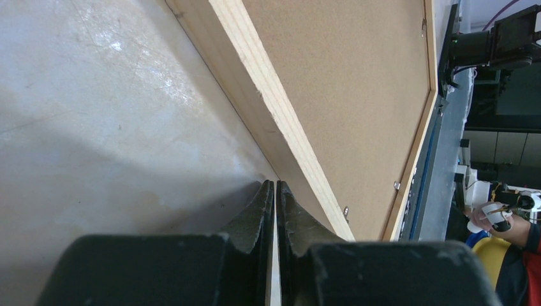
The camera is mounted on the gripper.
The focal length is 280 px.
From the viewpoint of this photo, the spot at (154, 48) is 0.096 m away.
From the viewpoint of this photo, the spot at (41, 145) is 0.075 m away.
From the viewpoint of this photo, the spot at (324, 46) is 0.171 m away.
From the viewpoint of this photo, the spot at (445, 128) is 0.630 m away.
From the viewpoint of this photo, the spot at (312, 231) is 0.082 m away.
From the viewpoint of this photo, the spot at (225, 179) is 0.129 m away.
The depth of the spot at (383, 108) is 0.270 m.
